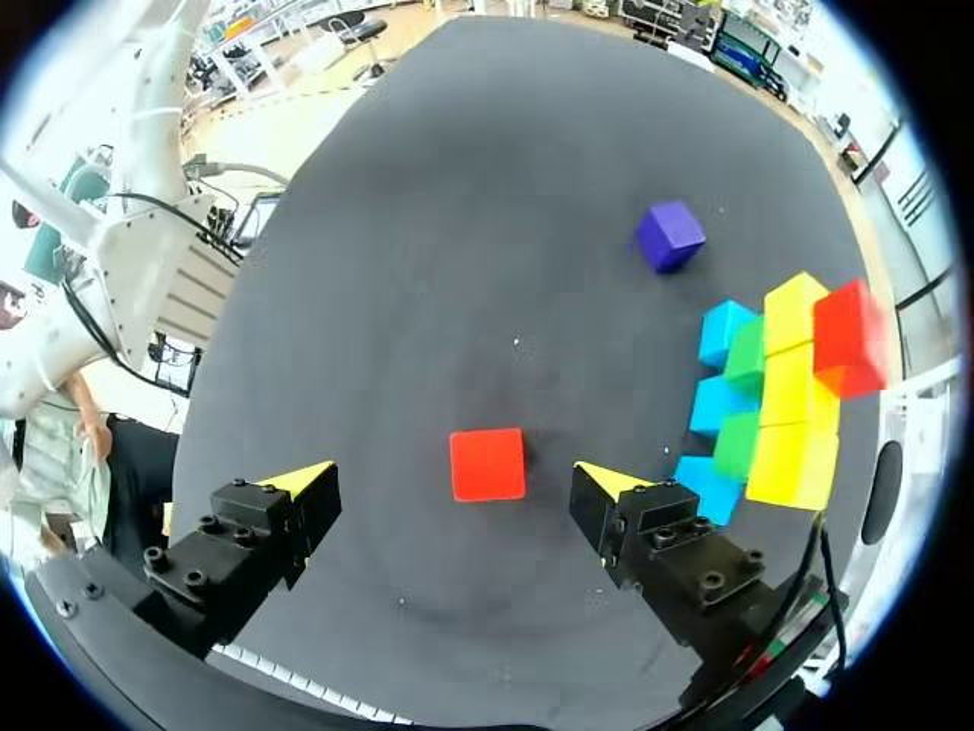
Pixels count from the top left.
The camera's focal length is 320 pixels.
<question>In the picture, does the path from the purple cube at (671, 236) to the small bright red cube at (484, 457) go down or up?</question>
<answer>down</answer>
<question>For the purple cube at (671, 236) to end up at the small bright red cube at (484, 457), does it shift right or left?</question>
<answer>left</answer>
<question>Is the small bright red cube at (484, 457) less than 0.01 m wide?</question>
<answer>no</answer>
